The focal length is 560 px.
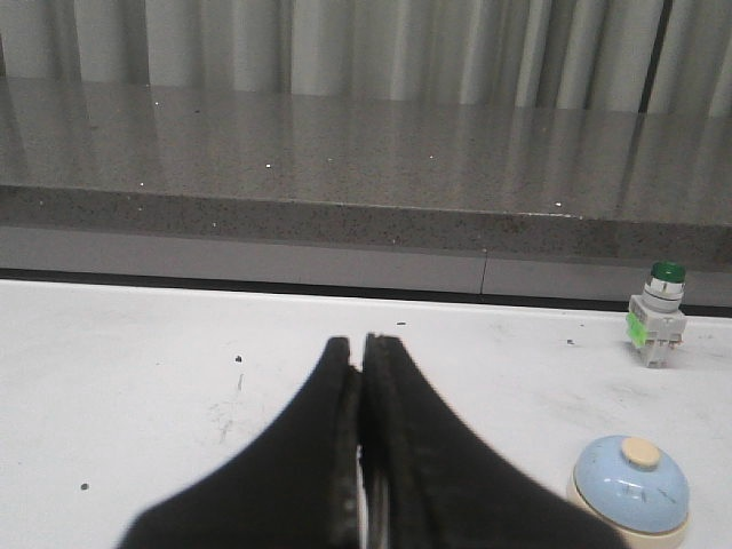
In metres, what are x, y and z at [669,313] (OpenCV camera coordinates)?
(0.236, 0.051, 0.441)

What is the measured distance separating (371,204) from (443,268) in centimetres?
9.5

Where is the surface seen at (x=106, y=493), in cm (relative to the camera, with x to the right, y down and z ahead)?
(-14.6, 13.7, 31.8)

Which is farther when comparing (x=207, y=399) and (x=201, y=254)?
(x=201, y=254)

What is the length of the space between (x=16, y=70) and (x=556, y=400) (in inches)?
45.67

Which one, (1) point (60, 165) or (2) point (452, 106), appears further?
(2) point (452, 106)

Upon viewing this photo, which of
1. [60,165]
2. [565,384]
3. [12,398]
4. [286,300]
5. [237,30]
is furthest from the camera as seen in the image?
[237,30]

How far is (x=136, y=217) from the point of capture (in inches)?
20.46

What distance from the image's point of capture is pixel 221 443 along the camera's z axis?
35.7cm

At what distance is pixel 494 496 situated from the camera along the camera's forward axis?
6.5 cm

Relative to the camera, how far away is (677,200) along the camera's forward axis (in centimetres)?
56.0

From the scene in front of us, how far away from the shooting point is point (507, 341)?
0.487 m

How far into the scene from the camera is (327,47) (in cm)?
107.4

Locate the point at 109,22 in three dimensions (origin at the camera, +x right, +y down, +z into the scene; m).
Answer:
(-0.486, -0.428, 1.067)

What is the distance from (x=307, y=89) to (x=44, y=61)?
51.4 centimetres

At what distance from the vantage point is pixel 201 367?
429 mm

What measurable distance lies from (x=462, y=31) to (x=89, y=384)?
0.911 metres

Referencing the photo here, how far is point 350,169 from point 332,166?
2.2cm

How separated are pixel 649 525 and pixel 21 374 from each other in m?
0.419

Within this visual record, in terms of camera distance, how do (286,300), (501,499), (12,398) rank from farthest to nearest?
(286,300)
(12,398)
(501,499)

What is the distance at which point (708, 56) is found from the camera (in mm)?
1067

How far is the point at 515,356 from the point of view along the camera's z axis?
46.5 centimetres
